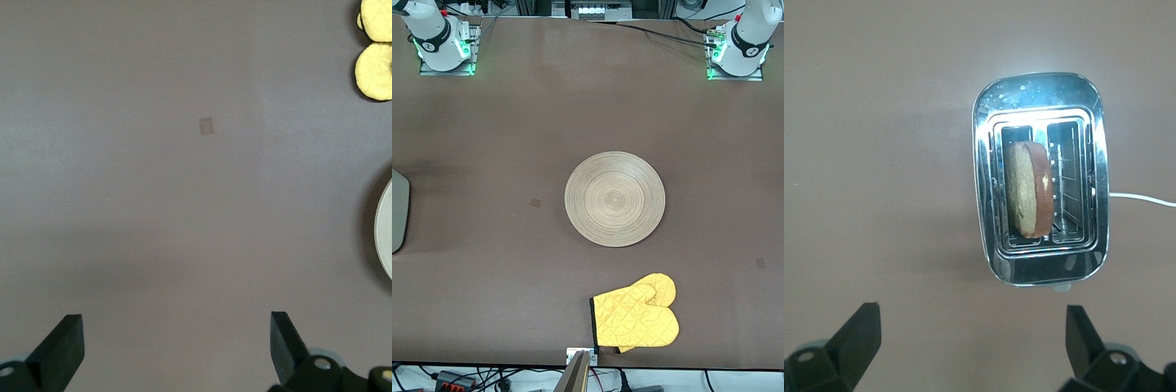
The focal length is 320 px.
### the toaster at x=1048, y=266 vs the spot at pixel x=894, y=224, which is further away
the spot at pixel x=894, y=224

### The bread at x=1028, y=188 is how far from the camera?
~33.0 centimeters

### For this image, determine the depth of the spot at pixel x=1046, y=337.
~57.7 centimeters

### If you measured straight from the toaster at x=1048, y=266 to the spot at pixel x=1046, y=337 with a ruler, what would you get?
~27.6 centimeters

